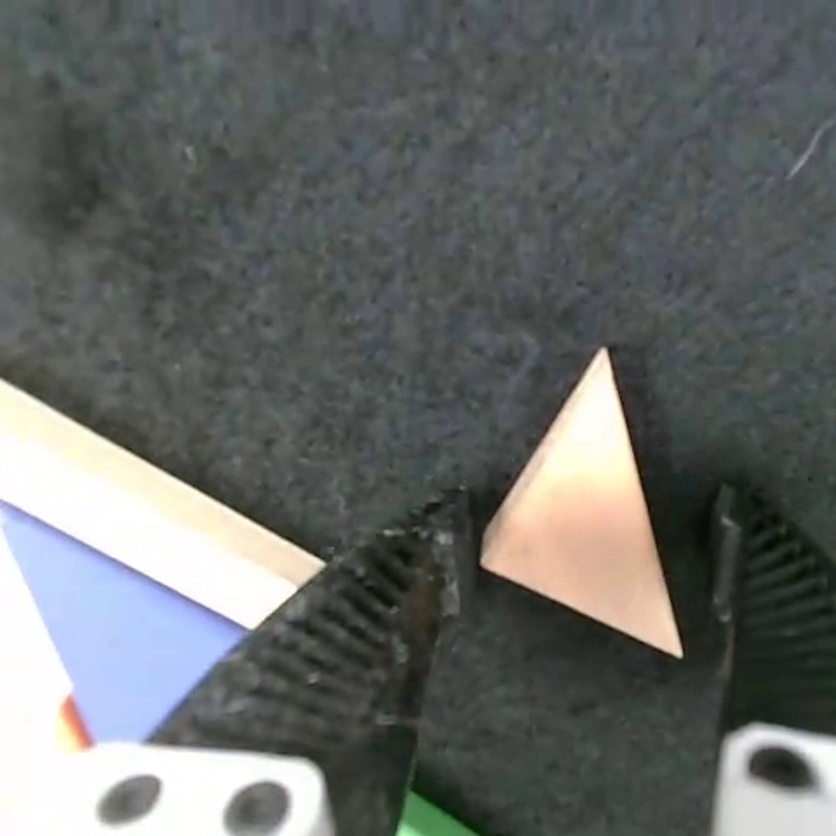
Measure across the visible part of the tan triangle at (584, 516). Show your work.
Physical size ≈ 2.4 cm
Edge pixels: (482, 542), (645, 501)
Size in pixels = √((645 − 482)² + (542 − 501)²) = 168 px
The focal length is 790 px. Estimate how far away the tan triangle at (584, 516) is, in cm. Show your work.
Distance from the camera = focal length × physical size ÷ size in pixels = 790 × 2.4 ÷ 168 = 11.3 cm
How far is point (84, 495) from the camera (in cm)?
10.8
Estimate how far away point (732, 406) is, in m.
0.114
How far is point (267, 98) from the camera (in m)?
0.096
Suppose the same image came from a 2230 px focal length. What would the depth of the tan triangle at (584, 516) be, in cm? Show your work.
Distance from the camera = focal length × physical size ÷ size in pixels = 2230 × 2.4 ÷ 168 = 31.9 cm
